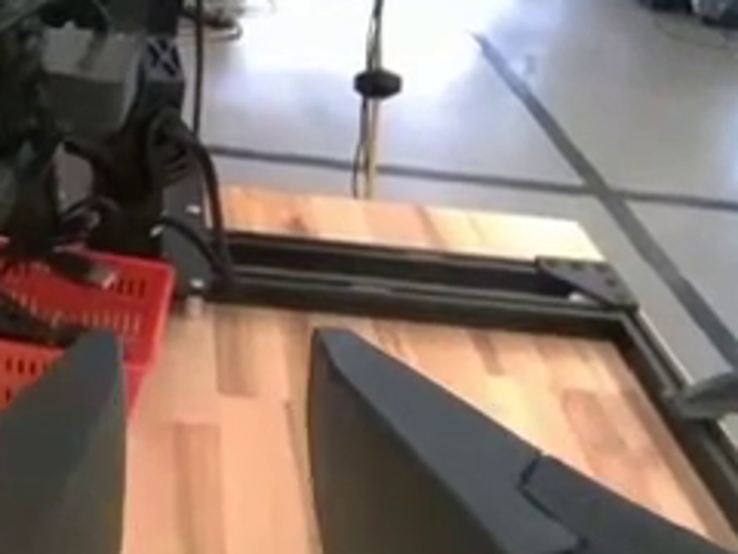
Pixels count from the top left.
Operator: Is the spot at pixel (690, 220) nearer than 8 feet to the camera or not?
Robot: no
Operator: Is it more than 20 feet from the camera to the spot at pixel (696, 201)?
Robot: no
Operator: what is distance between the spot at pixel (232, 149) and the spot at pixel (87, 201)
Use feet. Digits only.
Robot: 7.6
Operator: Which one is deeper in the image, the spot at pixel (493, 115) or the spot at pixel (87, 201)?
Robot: spot at pixel (493, 115)
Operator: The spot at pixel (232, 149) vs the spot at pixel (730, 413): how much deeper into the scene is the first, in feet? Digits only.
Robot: 7.3
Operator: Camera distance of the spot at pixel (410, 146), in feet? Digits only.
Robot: 10.7
